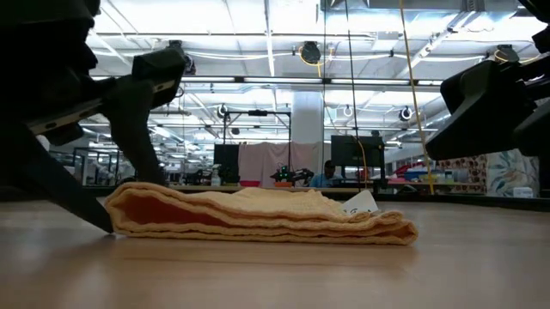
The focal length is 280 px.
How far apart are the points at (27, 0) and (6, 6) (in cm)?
0.9
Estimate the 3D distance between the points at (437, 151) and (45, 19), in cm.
21.4
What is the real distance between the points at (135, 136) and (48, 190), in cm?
5.7
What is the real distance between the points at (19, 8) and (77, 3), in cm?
2.5
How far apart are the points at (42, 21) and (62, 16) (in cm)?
0.9
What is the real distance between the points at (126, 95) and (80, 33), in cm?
4.2
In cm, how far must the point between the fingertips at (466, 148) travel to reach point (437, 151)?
2.6
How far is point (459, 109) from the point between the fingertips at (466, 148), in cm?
5.5
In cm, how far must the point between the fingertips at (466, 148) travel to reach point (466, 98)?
7.0
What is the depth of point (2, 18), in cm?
12.0
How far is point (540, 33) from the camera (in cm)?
16.8
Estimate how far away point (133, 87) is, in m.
0.188
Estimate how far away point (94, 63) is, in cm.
18.7
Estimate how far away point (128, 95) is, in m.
0.186
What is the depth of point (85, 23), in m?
0.154
